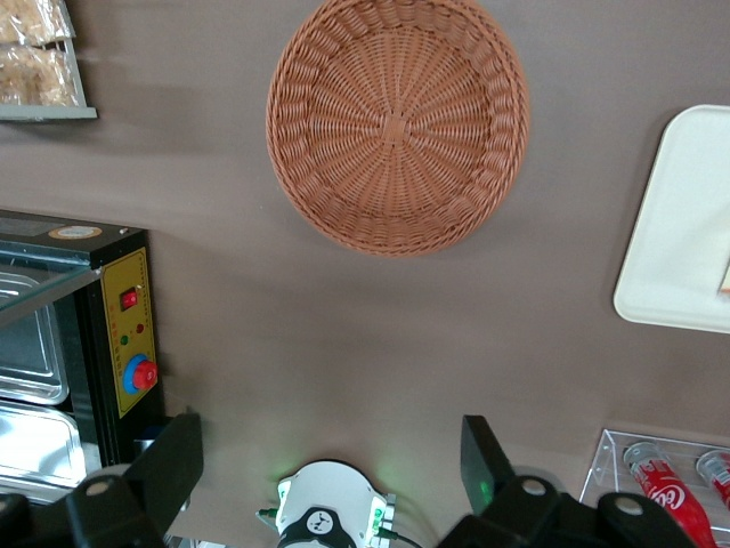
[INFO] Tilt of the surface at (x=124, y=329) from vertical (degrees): 1
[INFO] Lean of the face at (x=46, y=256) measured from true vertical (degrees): 78
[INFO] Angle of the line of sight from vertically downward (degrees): 22
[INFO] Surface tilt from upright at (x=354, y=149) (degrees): 87
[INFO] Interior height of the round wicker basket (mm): 46
